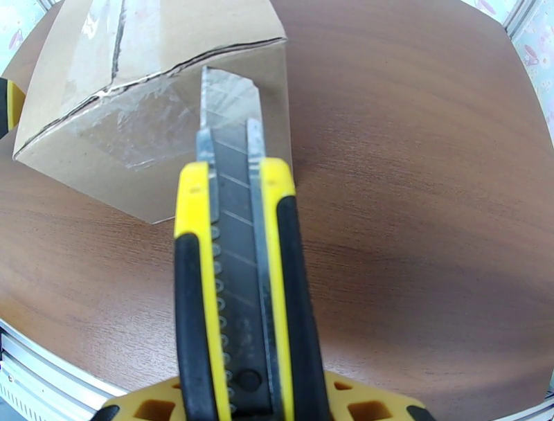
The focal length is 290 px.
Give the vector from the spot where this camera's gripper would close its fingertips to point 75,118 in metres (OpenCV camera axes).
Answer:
(-0.080, -0.095, 0.001)

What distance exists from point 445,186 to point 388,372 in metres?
0.18

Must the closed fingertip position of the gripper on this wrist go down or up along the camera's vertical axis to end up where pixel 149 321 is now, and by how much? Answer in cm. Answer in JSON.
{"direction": "down", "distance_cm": 2.9}

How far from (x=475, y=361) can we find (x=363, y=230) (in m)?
0.18

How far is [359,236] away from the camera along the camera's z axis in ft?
0.77

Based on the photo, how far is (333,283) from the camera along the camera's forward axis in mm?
229

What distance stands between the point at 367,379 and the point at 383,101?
0.27 m

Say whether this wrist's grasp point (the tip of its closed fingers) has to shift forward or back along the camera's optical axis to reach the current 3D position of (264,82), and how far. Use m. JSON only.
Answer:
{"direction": "forward", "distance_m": 0.018}

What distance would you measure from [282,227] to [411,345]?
21.6cm

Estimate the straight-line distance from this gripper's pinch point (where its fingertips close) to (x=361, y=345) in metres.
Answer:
0.15

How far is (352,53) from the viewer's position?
10.73 inches

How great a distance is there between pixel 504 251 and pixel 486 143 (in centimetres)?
12.4

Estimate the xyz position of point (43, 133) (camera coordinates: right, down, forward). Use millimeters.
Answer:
(-96, -42, 89)

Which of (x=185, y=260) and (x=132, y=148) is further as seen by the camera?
(x=132, y=148)

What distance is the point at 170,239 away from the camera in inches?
9.53

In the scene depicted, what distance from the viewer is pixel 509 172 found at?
23.9cm

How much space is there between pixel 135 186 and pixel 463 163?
299 millimetres

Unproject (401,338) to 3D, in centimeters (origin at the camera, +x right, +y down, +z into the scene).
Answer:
(11.4, 9.2, 21.7)

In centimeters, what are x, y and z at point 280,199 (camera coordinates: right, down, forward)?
(0.3, -0.7, 6.9)

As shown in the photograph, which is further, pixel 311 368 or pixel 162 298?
pixel 162 298

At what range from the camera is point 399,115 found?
255 mm

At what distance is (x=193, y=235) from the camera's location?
0.06 metres

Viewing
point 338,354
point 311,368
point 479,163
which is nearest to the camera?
point 311,368

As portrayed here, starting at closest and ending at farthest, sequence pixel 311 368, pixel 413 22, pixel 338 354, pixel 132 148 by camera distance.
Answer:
pixel 311 368, pixel 132 148, pixel 338 354, pixel 413 22

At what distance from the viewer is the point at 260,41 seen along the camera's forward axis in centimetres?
8.9

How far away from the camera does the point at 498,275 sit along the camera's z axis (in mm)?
220

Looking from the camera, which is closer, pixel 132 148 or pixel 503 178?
pixel 132 148
